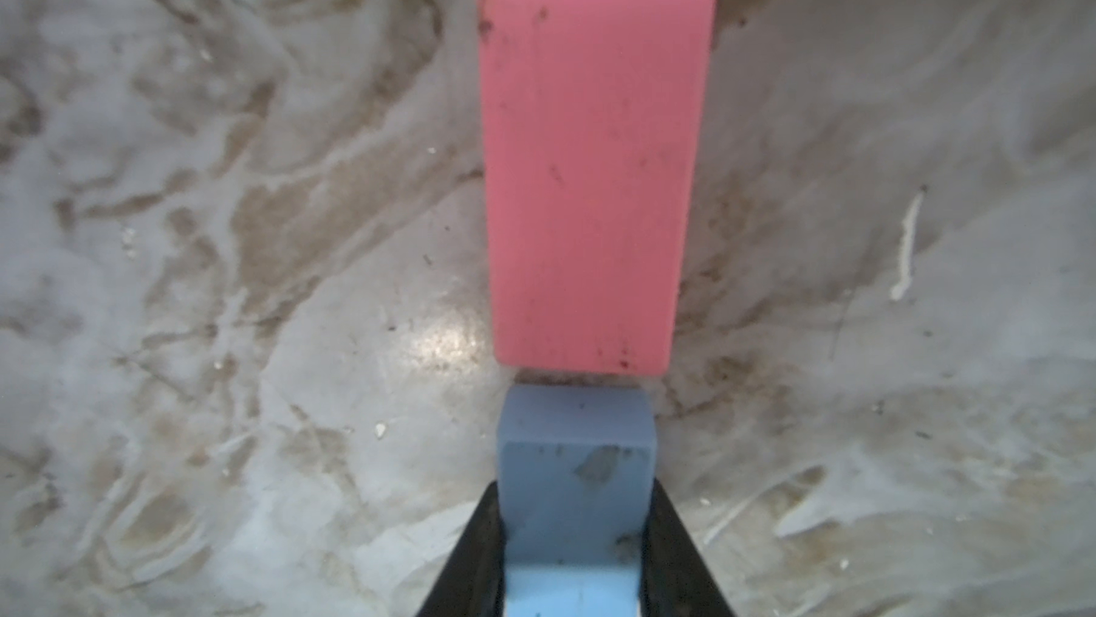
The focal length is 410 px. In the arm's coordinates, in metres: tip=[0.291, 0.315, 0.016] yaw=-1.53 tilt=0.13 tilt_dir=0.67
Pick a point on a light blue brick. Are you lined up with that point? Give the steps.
Light blue brick: at (576, 477)
Spot straight below the gripper: (577, 502)
Gap right in the picture: about 0.001 m
Gap up in the picture: about 0.022 m
Picture right, in the arm's axes = (cos(yaw), sin(yaw)) = (cos(-1.53), sin(-1.53)) = (0.041, -0.999)
Picture up, in the arm's axes = (-sin(yaw), cos(yaw)) = (0.999, 0.041)
Move = gap right * picture right + gap up * picture up = 0.001 * (0.041, -0.999) + 0.022 * (0.999, 0.041) = (0.022, 0.000) m
Target = tip + move = (0.291, 0.315) + (0.022, 0.000) = (0.313, 0.315) m
Length of the move = sqrt(0.022^2 + 0.000^2) = 0.022 m
Lined up (within 0.02 m)? 0.022 >= 0.02, so no
